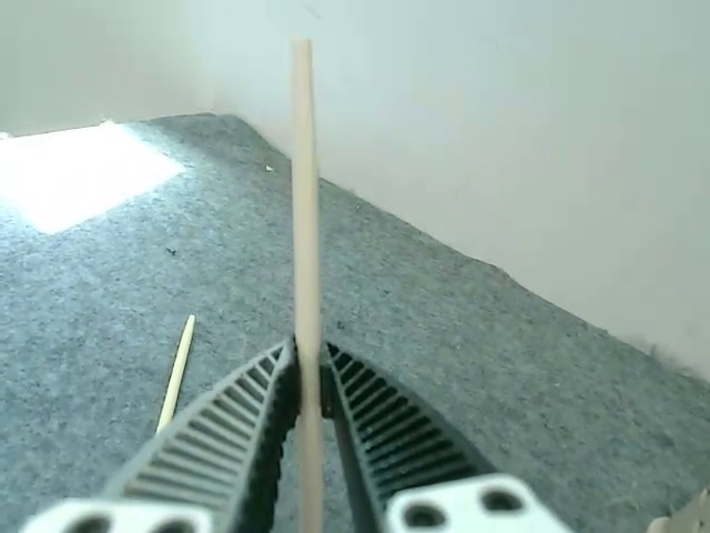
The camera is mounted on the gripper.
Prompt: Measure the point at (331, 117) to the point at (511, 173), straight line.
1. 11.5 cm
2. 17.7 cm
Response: 2

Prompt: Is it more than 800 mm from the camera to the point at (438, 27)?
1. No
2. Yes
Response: 1

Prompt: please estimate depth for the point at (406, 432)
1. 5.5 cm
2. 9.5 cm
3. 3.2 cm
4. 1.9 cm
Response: 2

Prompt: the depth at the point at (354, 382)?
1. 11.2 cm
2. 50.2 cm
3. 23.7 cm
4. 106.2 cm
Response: 1

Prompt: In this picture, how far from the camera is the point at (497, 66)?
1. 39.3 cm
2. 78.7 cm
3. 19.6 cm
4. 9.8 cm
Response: 1

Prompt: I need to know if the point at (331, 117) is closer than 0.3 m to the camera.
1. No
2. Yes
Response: 1

